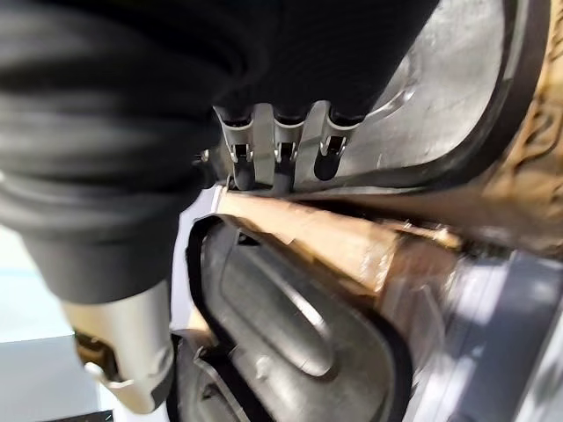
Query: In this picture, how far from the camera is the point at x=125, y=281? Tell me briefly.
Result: The depth of the point at x=125, y=281 is 0.061 meters.
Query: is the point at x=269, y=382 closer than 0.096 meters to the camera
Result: Nope
